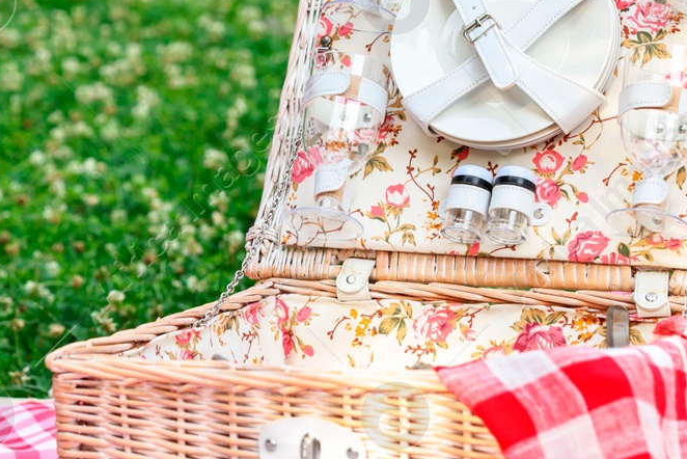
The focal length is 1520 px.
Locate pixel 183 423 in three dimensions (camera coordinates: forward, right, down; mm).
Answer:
(2109, -223, 269)

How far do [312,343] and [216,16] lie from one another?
270cm

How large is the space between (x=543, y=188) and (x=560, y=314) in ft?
0.73

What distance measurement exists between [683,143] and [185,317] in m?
0.92

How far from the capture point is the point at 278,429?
2.06 meters

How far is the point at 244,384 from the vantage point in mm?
2055

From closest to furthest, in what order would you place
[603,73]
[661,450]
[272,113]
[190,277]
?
[661,450] → [603,73] → [190,277] → [272,113]

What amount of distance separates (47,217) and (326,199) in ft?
4.26

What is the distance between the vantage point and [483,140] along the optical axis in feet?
8.93

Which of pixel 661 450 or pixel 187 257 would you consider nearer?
pixel 661 450

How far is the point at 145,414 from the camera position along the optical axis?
213 centimetres

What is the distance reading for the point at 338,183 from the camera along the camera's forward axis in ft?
9.13

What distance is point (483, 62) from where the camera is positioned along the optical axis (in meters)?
2.72

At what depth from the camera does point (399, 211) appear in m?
2.79

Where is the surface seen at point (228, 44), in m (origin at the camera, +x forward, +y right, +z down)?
(5.08, -0.38, -0.62)

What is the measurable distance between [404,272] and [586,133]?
41 centimetres

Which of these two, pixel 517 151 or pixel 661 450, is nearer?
pixel 661 450

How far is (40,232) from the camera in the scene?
12.7 ft

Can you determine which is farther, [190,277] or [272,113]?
[272,113]

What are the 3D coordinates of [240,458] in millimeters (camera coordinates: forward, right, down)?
(2089, -142, 314)

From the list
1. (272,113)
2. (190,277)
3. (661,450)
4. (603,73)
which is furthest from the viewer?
(272,113)

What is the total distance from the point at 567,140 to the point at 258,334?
26.2 inches

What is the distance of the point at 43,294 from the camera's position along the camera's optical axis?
3543mm
